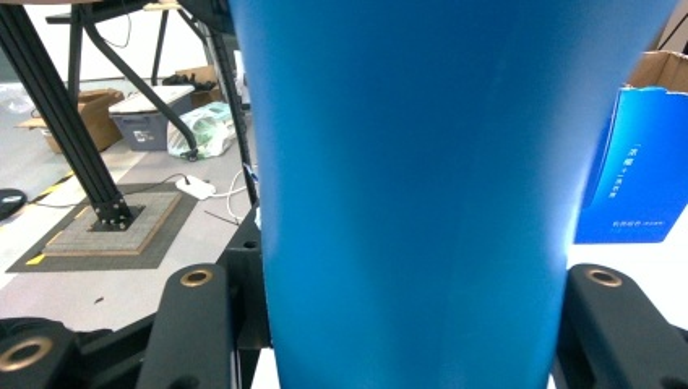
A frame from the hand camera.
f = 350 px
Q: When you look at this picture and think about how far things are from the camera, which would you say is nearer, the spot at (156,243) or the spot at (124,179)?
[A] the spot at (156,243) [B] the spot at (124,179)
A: [A]
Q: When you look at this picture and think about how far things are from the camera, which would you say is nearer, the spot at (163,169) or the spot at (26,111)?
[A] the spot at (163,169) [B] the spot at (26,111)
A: [A]
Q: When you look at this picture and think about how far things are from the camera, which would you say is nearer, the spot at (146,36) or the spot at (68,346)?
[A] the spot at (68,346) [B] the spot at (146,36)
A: [A]
